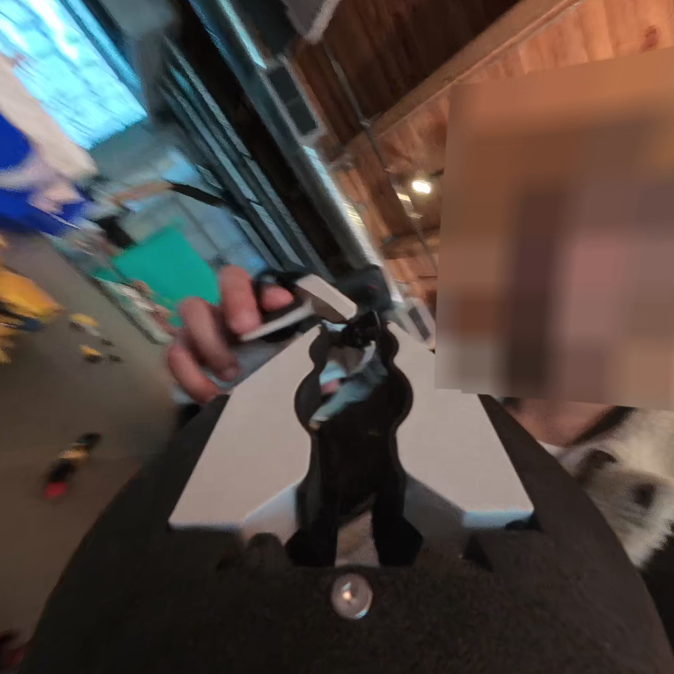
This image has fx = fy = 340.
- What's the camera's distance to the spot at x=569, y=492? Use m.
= 0.06
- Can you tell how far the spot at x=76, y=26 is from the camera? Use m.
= 5.03
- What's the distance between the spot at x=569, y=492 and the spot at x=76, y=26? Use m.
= 7.27
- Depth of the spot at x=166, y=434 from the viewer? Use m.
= 0.38
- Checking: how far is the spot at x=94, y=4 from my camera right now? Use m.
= 4.79
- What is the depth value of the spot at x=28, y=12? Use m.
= 4.81
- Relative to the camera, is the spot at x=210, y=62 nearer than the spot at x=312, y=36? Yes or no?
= no
